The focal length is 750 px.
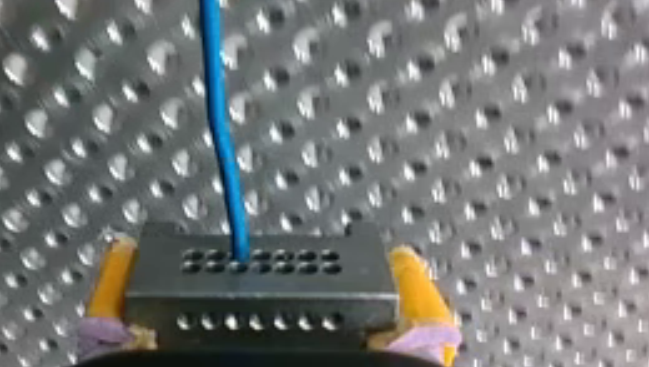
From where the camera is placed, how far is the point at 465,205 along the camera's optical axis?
246mm

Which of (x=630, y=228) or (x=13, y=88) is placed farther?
(x=630, y=228)

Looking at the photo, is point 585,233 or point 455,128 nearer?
point 455,128

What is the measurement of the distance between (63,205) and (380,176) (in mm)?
101

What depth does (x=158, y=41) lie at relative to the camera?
0.20 metres

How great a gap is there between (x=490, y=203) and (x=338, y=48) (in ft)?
0.26

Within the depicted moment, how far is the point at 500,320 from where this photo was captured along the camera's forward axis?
0.29m

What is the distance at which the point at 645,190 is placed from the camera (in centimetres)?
24.7

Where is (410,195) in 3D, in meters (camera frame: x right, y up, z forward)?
(0.027, -0.004, 0.241)

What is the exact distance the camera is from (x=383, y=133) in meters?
0.22

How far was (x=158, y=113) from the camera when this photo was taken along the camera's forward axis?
0.695 ft

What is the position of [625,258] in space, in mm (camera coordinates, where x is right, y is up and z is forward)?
(101, -25, 268)

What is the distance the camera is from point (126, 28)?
7.57 inches

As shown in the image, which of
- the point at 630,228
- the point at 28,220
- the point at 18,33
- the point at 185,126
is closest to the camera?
the point at 18,33

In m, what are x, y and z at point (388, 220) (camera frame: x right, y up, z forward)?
(0.021, -0.012, 0.250)

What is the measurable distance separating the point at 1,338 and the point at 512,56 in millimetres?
209

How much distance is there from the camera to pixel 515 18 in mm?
199

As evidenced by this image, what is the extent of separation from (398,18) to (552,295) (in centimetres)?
13.3

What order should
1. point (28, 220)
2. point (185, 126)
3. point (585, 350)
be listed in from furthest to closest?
point (585, 350), point (28, 220), point (185, 126)

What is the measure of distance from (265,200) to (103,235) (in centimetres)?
5.7

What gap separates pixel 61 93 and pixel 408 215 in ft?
0.38

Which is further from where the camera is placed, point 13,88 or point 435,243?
point 435,243

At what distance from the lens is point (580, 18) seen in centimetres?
20.1
